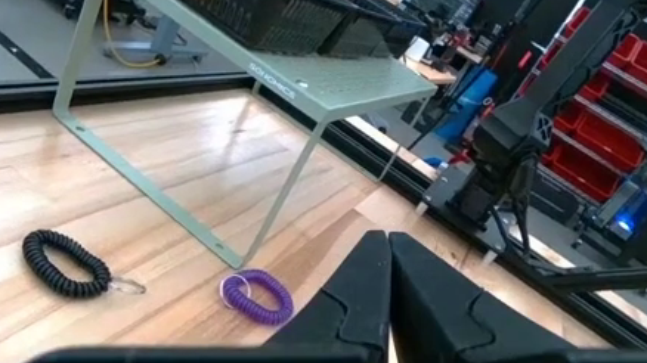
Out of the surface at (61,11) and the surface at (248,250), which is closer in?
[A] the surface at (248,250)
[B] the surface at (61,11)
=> [A] the surface at (248,250)
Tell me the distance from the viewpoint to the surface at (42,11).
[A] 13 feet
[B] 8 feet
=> [B] 8 feet
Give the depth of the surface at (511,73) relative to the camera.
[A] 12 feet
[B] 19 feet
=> [A] 12 feet
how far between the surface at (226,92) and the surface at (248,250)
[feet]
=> 1 foot
